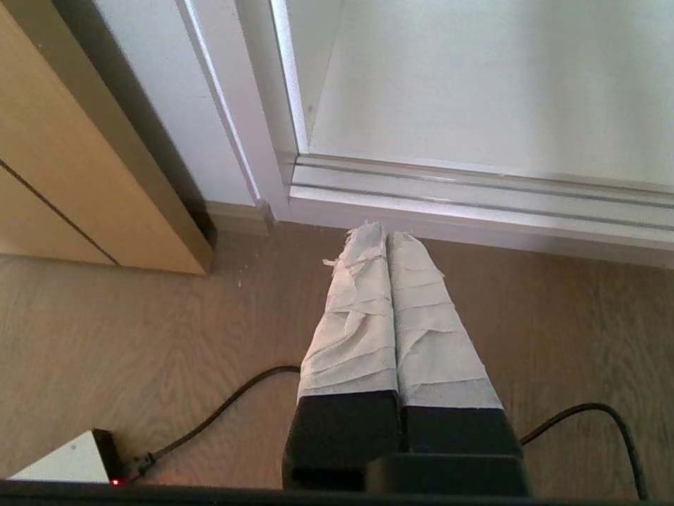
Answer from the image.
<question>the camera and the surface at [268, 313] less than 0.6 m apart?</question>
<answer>no</answer>
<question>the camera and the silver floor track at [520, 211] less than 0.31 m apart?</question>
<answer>no</answer>
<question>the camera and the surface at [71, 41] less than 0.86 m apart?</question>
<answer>yes</answer>
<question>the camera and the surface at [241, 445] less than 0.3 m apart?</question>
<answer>no</answer>
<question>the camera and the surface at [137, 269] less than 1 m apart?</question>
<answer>yes</answer>
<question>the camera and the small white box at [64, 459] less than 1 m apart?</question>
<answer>yes</answer>
